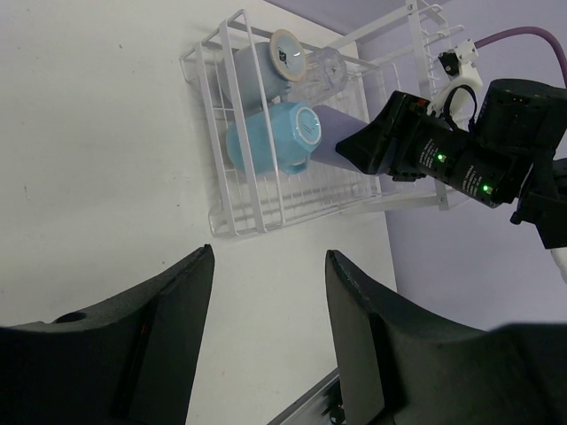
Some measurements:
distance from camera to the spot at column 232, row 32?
That's 0.553 m.
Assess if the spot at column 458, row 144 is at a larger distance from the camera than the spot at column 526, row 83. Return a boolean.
True
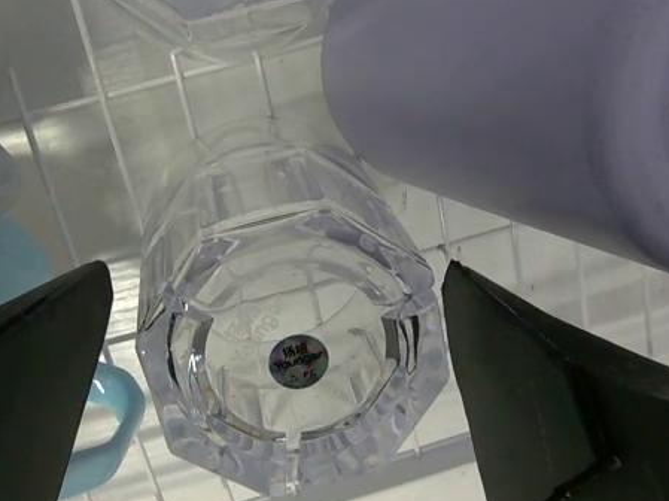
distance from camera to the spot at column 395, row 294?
That's 0.126 m.
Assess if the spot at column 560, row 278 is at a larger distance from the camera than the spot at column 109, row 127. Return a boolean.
True
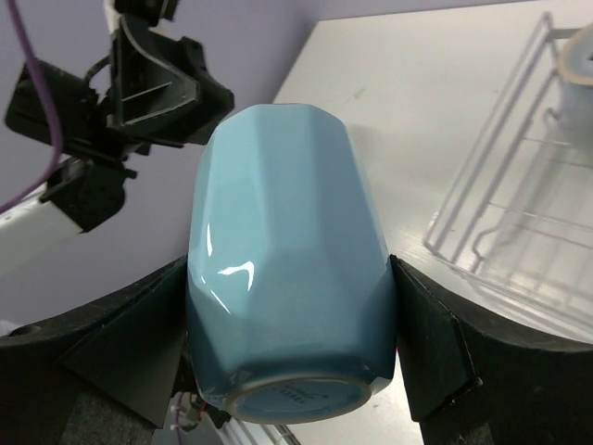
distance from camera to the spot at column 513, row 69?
That's 0.490 m.
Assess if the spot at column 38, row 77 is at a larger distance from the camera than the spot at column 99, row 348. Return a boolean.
True
